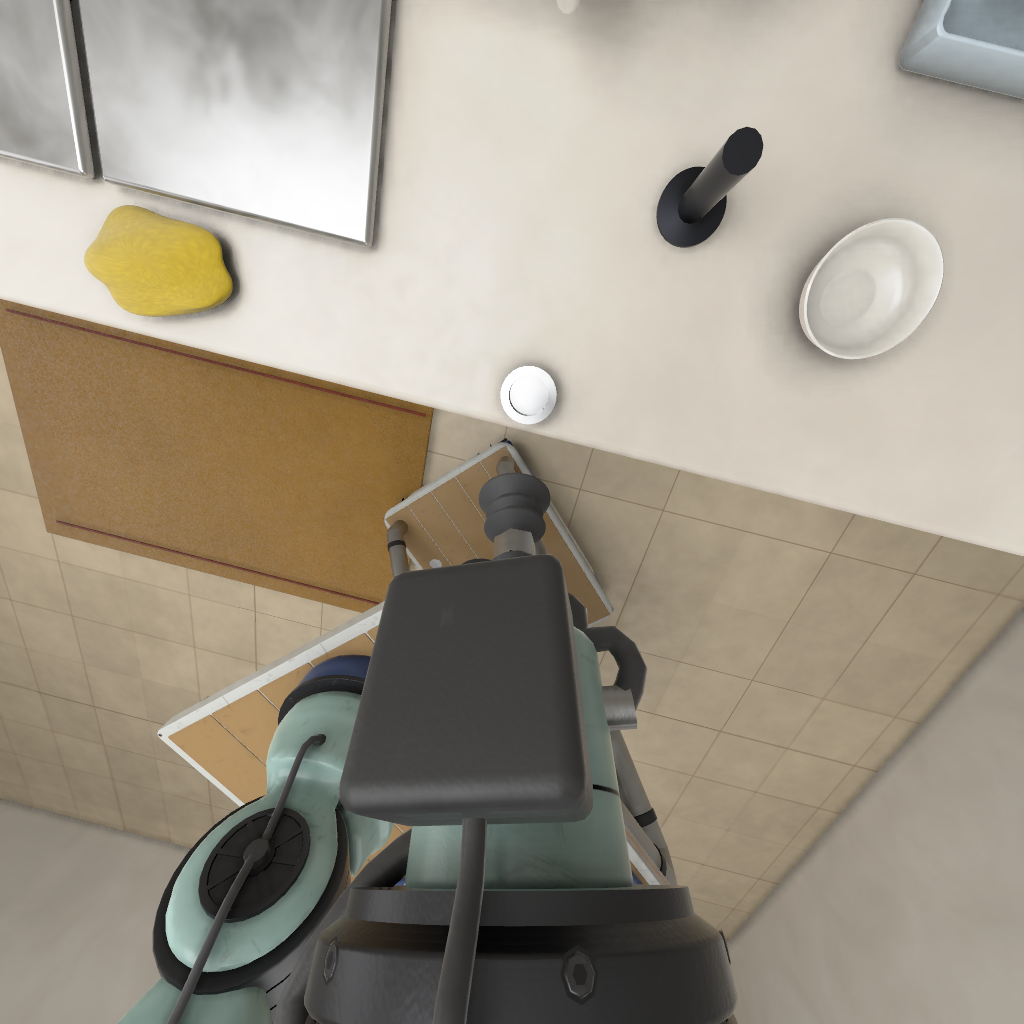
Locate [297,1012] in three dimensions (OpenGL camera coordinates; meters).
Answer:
(-0.033, -0.078, -0.060)

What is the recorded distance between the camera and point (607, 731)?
7.9cm

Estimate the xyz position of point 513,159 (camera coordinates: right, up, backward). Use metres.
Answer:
(0.001, 0.302, -0.335)

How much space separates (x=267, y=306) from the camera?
397 mm

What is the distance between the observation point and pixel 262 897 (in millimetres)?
266

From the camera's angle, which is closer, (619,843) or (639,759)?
(619,843)

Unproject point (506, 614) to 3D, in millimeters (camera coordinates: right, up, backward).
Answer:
(-1, -16, -60)

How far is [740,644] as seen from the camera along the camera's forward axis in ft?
5.017

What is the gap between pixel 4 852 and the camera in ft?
7.425

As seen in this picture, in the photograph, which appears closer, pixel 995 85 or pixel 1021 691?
pixel 995 85

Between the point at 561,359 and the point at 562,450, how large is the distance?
3.100 ft

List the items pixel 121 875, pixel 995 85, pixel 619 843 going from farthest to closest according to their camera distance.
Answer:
pixel 121 875, pixel 995 85, pixel 619 843

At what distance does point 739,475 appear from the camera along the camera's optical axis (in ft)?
1.351

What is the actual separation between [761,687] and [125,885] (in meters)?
3.618

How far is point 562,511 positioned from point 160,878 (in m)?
3.268

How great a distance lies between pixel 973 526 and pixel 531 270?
524 mm

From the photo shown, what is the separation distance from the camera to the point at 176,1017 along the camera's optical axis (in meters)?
0.219

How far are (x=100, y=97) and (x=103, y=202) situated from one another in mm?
82

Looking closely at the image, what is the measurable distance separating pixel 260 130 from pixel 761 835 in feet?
9.384

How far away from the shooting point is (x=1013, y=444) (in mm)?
376

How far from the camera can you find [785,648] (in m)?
1.516

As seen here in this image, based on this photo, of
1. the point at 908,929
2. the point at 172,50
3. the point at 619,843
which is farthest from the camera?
the point at 908,929
